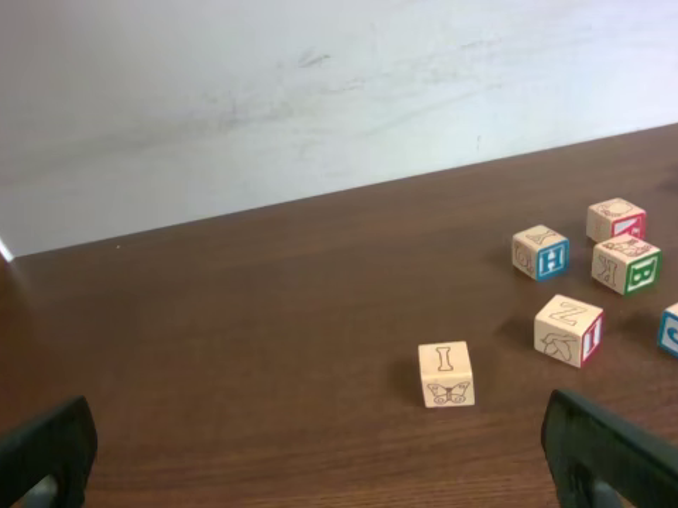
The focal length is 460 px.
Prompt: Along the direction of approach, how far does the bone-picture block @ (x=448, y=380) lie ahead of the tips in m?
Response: 0.142

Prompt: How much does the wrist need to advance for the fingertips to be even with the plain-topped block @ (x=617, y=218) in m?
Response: 0.275

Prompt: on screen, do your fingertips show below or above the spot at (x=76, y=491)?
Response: above

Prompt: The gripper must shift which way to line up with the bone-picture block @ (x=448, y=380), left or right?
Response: right

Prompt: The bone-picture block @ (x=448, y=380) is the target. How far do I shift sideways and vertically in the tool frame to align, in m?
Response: 0.076 right; 0.115 down

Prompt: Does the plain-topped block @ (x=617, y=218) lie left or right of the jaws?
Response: right

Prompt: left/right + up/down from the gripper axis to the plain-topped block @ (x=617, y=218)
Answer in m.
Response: 0.241 right; 0.063 down

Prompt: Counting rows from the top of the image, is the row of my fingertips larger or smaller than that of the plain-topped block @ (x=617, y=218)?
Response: larger

